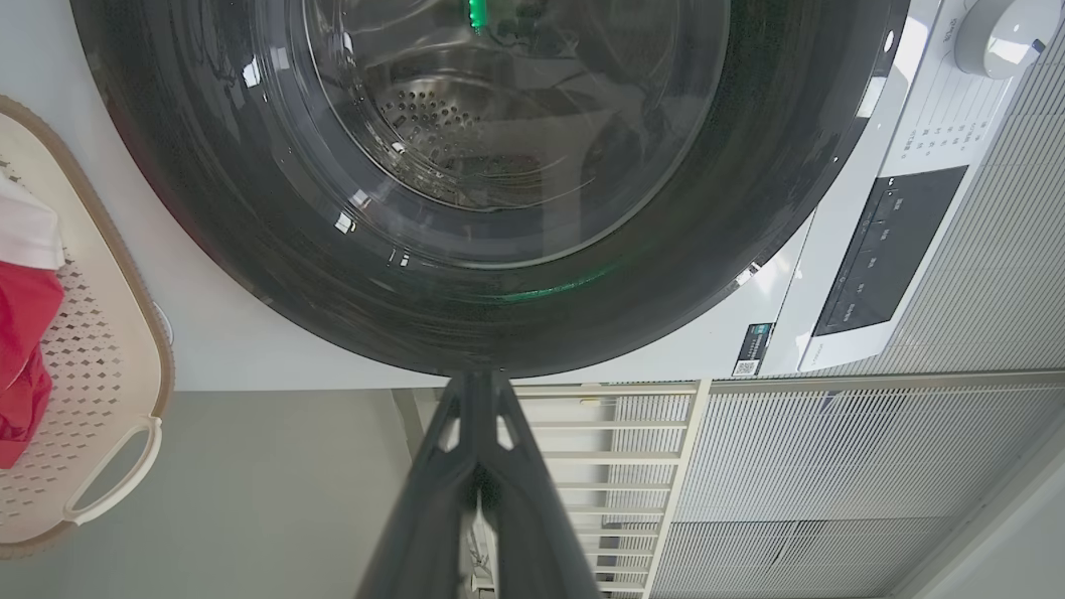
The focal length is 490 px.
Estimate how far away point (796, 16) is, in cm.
27.1
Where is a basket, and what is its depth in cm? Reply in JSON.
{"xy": [126, 286], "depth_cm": 42.6}
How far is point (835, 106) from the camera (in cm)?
28.6
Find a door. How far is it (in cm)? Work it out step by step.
Pixel: (237, 205)
Endpoints: (139, 166), (842, 166)
Apparent span = 842 − 139 = 703 px
Actual span ≈ 46.7 cm
Distance = focal length × actual span ÷ apparent span = 490 × 46.7 ÷ 703 = 32.6 cm
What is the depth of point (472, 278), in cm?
39.8
